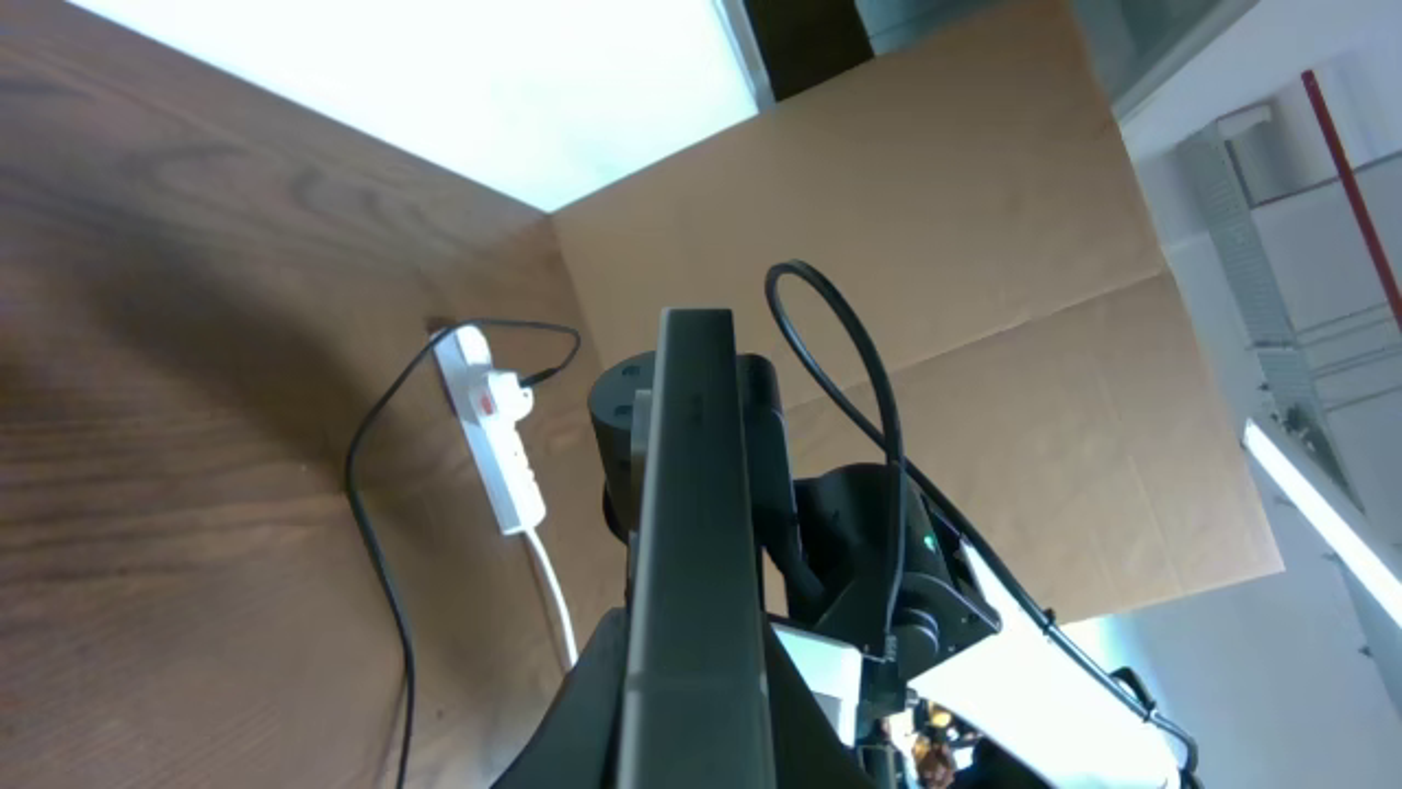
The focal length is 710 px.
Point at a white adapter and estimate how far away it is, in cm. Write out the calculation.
Location: (489, 395)
Endpoints: (464, 327), (540, 523)
Apparent size = sqrt((540 - 464)**2 + (523 - 327)**2) = 210 px
True size ~ 20.8 cm
Depth = focal length * true size / apparent size = 710 * 20.8 / 210 = 70.3 cm
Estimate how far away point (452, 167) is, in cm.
85.7
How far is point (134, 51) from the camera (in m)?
0.468
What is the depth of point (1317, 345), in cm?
289.5
